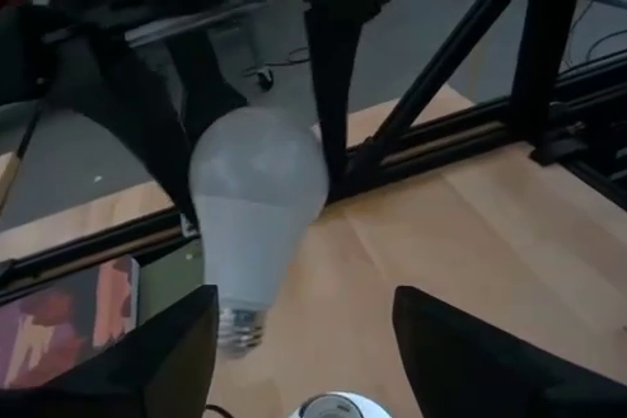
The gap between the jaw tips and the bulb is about five centimetres.
